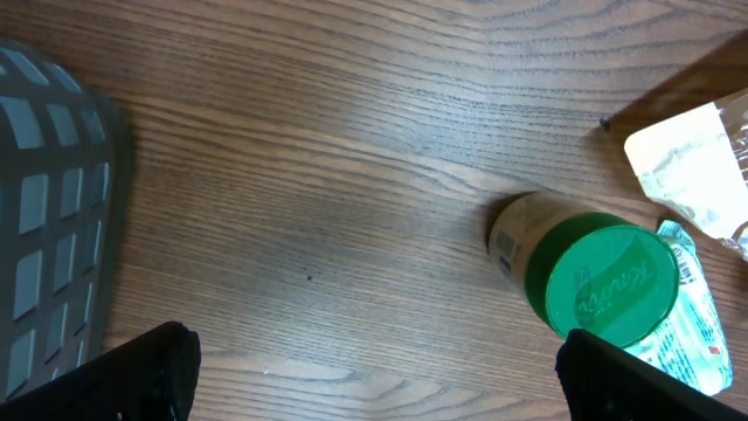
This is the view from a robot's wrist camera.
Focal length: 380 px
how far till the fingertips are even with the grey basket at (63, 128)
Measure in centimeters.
around 8.7 centimeters
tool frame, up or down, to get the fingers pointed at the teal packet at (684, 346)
down
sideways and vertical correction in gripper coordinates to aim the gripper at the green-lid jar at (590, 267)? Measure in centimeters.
10.1 centimeters to the right / 2.9 centimeters down
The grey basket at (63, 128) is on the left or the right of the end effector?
left
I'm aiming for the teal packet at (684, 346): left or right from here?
right
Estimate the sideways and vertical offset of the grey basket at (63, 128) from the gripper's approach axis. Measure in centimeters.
13.1 centimeters to the left / 3.4 centimeters up
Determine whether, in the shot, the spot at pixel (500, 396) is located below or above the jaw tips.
below
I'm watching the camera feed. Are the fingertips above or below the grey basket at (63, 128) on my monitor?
below
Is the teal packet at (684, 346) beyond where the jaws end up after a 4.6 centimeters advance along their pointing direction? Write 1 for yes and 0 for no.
1
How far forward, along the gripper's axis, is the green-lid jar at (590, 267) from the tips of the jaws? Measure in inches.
around 3.0 inches
